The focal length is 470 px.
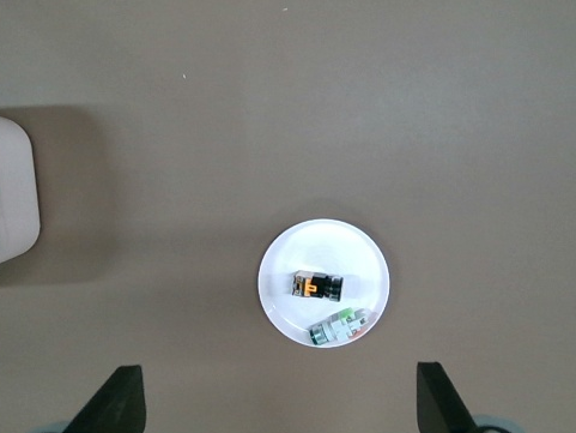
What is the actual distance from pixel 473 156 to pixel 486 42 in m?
0.15

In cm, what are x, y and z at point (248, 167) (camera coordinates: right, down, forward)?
(-5.5, -7.0, 65.7)

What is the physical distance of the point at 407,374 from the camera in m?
0.68

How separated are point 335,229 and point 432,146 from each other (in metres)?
0.18

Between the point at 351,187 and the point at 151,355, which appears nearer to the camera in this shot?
the point at 351,187

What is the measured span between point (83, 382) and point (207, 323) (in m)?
0.21

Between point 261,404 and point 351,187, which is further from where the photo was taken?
point 261,404

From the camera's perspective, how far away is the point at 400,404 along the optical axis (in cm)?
68.2

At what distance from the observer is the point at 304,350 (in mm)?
683

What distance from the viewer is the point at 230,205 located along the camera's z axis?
66.5cm

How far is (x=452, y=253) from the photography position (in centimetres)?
64.9

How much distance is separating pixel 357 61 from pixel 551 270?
402mm

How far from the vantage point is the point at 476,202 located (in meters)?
0.64

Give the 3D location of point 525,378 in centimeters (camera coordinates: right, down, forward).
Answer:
(34.6, 23.6, 66.2)

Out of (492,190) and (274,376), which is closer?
(492,190)

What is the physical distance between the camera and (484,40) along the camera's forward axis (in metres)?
0.61

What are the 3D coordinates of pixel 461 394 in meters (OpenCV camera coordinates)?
(0.255, 0.260, 0.673)

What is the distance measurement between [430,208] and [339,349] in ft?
0.80

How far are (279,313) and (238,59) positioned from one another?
36.2 centimetres

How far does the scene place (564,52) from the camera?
1.976 ft

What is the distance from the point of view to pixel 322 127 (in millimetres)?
641
